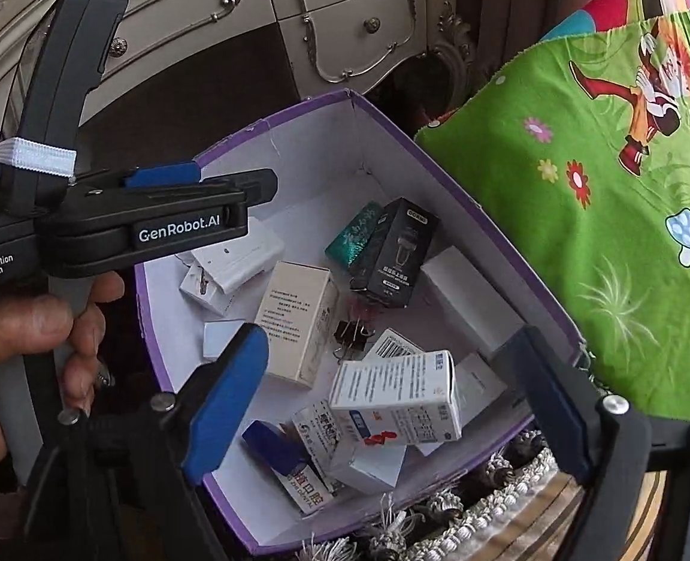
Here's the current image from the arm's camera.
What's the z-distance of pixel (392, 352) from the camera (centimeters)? 28.2 centimeters
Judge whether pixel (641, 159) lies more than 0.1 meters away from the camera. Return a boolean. True
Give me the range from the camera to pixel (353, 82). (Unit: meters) 0.565 meters
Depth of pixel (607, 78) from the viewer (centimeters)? 24.2 centimeters
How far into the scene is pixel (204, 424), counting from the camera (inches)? 3.1 inches
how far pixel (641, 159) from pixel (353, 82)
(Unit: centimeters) 47.8 centimeters
